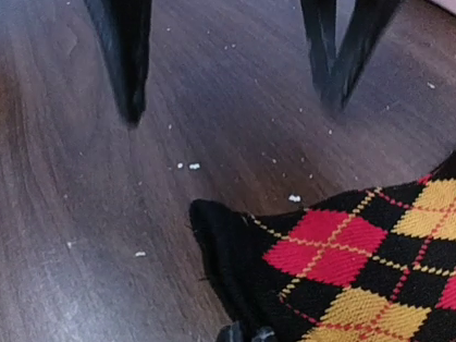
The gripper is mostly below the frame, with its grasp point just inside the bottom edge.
left or right for the argyle sock
[1] left
[2] right
Answer: [2] right
How deep is the argyle sock relative to the fingertips, in the gripper's pointing direction?
[1] 2.0 centimetres
[2] 5.0 centimetres
[3] 3.2 centimetres
[4] 1.3 centimetres
Answer: [3] 3.2 centimetres
